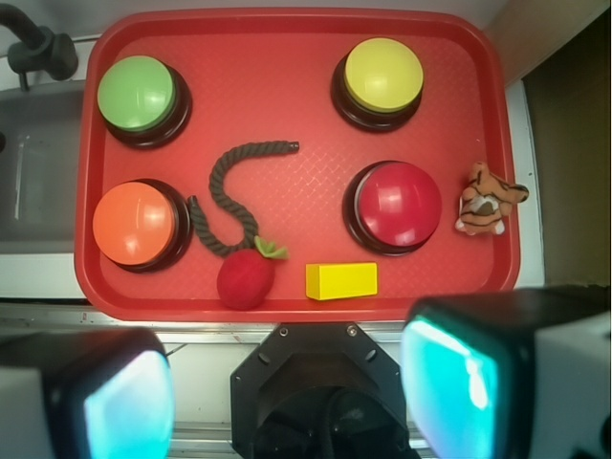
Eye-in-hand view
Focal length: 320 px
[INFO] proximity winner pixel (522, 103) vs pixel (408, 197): pixel (408, 197)
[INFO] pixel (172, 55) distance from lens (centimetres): 30.6
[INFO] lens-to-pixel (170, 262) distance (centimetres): 28.1
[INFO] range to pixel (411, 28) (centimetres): 30.3
